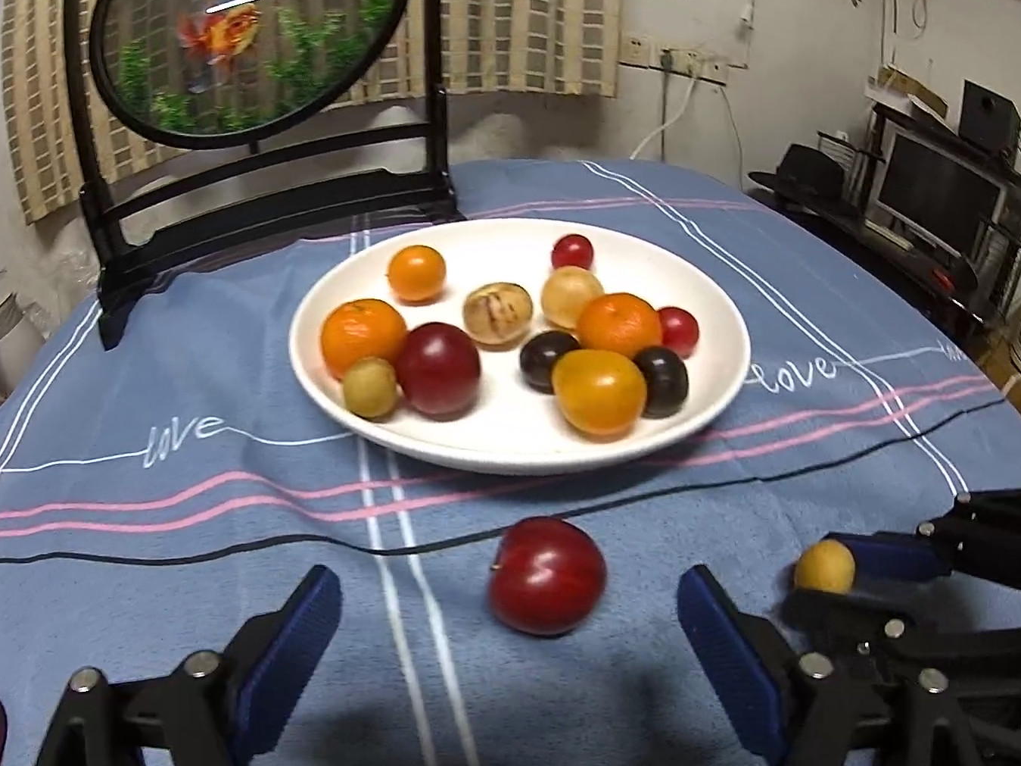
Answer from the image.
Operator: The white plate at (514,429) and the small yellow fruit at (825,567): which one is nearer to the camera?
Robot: The small yellow fruit is in front.
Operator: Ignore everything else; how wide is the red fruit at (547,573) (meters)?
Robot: It measures about 0.035 m.
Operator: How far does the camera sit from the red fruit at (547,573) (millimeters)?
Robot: Looks like 135 mm.
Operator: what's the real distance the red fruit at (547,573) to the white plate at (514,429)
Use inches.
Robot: The distance is about 3.5 in.
